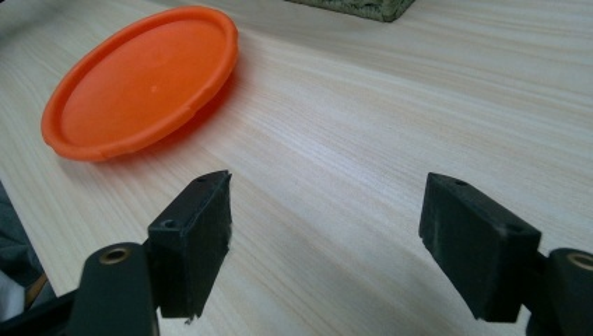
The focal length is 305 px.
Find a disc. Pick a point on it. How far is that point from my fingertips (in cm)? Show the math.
Where the fingertips would meet: pixel (319, 186), depth ≈ 11.2 cm
Disc: pixel (140, 80), depth ≈ 23.6 cm
Ahead = object depth - fingertip depth = 23.6 - 11.2 = 12.4 cm
Right of the fingertips ≈ -13.0 cm
Down from the fingertips ≈ -7.5 cm
Total distance = sqrt(ahead^2 + right^2 + down^2) = sqrt(12.4^2 + (-13.0)^2 + (-7.5)^2) = 19.5 cm
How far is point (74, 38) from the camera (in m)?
0.332
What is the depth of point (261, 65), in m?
0.216
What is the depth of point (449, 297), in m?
0.111
